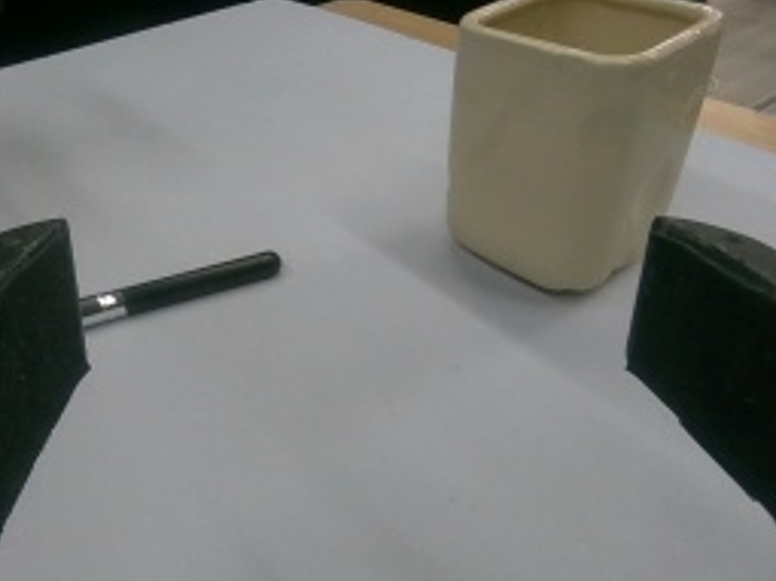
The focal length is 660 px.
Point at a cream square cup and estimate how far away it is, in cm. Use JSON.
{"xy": [585, 56], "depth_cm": 22.7}
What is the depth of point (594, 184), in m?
0.25
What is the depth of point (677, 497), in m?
0.21
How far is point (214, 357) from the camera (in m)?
0.27
